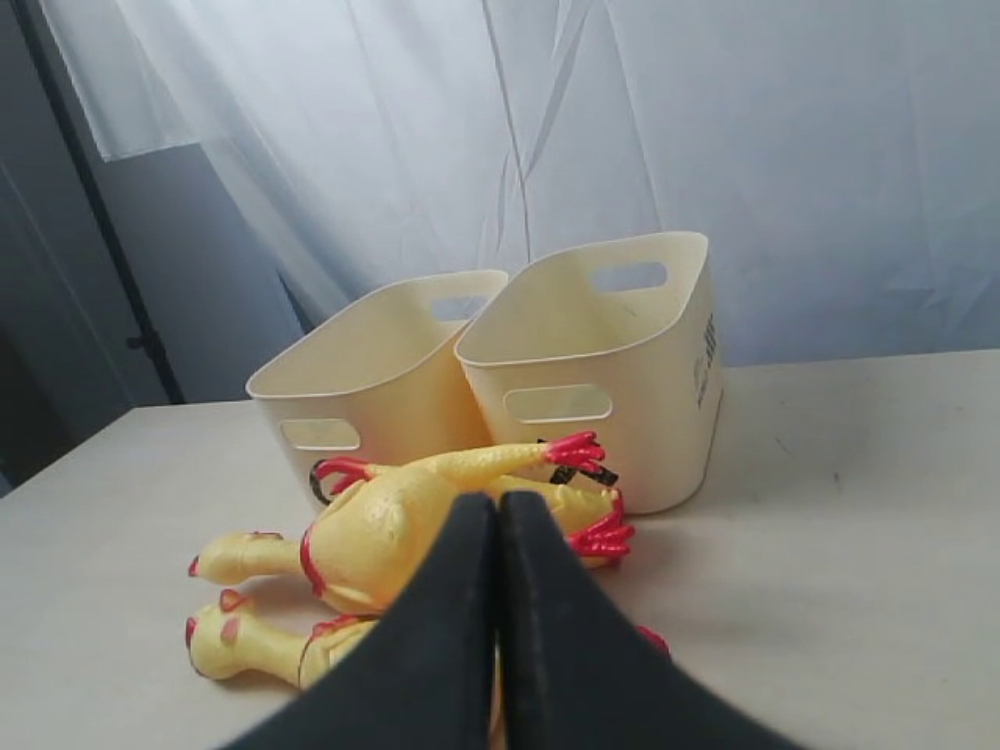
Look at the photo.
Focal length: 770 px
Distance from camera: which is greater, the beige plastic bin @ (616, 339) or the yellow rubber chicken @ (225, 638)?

beige plastic bin

